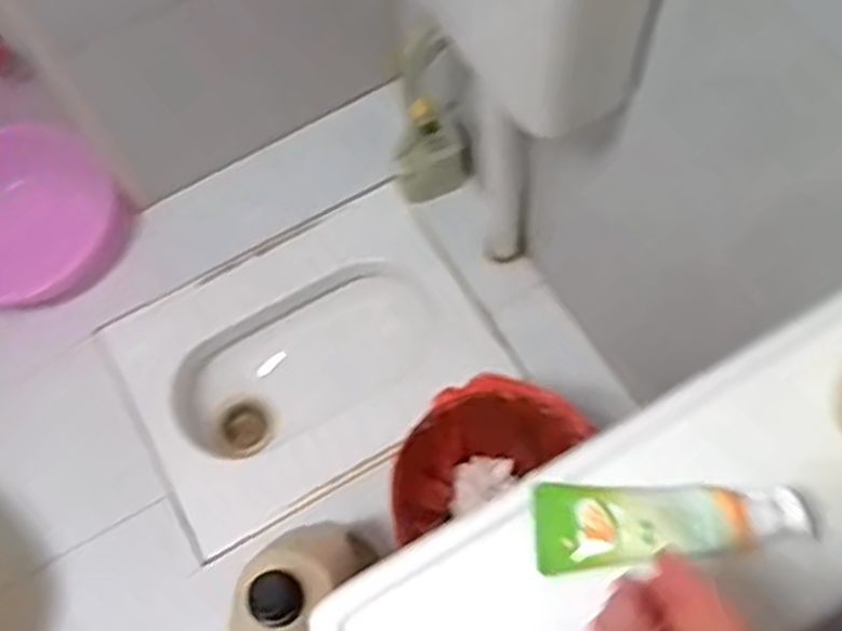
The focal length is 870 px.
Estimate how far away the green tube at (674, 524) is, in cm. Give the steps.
Edge pixels: (532, 527), (818, 527)
Real size: about 14.1 cm
Apparent size = 818 - 532 = 286 px
Depth = focal length * real size / apparent size = 870 * 14.1 / 286 = 42.9 cm
